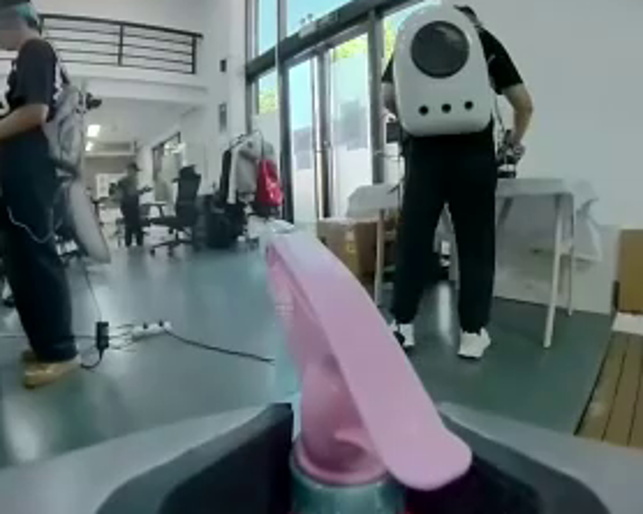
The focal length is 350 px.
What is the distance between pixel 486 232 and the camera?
129.6cm

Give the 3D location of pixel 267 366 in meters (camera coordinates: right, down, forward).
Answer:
(-0.234, 0.469, 1.455)

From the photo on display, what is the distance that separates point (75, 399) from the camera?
1180 mm

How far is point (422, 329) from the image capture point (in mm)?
1719

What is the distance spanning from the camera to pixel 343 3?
3327 mm

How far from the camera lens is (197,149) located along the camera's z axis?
5817mm

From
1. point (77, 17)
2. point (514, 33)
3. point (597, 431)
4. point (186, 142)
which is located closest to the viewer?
point (597, 431)

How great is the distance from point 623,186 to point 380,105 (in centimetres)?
228.9

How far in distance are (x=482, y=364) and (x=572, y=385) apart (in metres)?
0.366

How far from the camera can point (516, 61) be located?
75.04 inches

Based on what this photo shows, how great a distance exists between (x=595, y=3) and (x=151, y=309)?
11.443 ft

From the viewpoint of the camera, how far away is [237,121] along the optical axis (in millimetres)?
5017

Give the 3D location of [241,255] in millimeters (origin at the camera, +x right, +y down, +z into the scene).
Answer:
(-930, -10, 4021)

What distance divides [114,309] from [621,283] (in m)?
3.259

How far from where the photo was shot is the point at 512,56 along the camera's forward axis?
6.309ft

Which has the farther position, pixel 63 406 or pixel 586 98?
pixel 586 98

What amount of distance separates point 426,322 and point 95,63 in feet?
19.149

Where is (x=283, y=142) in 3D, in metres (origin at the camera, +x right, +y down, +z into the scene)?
(-0.513, -1.501, 4.421)

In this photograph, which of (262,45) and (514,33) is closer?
(514,33)

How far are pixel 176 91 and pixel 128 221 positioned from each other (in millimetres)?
2313

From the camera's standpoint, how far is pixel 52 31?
12.656ft

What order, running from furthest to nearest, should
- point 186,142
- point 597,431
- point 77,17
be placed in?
point 186,142, point 77,17, point 597,431

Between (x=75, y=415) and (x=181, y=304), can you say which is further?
(x=181, y=304)
